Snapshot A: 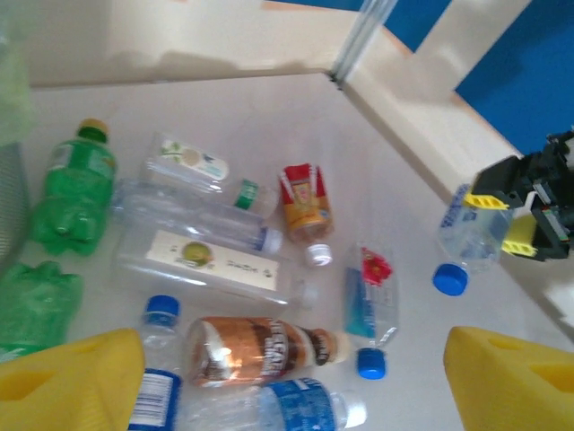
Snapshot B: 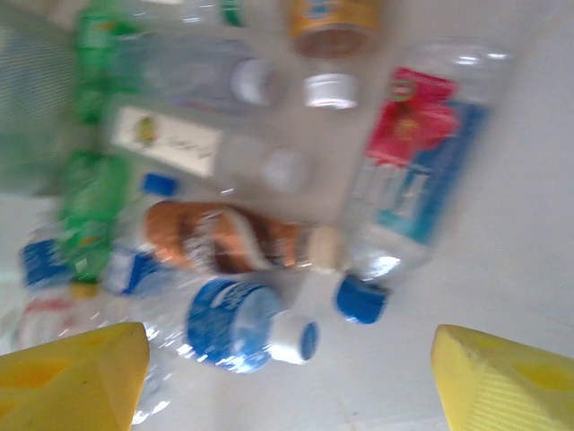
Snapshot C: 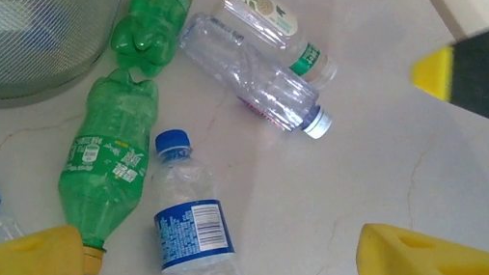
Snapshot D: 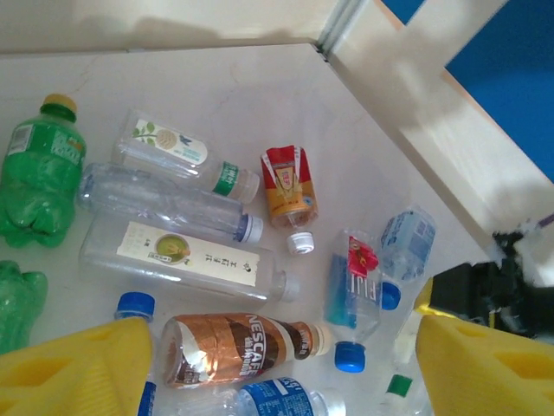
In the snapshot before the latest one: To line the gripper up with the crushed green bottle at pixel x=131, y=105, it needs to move 7.0cm left.
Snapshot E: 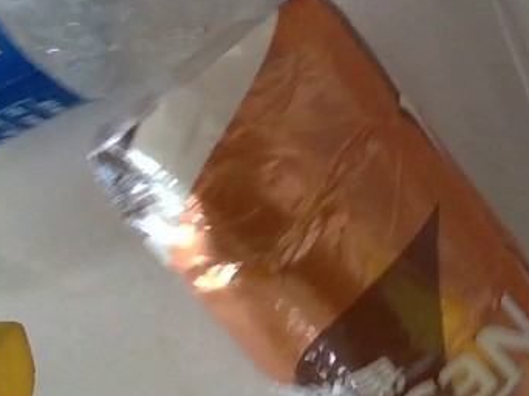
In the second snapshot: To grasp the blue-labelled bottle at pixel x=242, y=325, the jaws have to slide left.
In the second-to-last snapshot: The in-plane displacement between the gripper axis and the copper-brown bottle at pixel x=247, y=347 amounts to 2.8cm left and 15.5cm down.
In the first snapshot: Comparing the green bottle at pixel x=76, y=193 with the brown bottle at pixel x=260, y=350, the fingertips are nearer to the brown bottle.
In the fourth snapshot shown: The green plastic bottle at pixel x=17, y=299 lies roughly 24.3cm from the fingertips.
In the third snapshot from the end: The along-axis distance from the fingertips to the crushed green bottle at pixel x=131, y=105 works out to 21.0cm.
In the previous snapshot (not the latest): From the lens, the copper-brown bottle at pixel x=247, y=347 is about 28.2cm away.
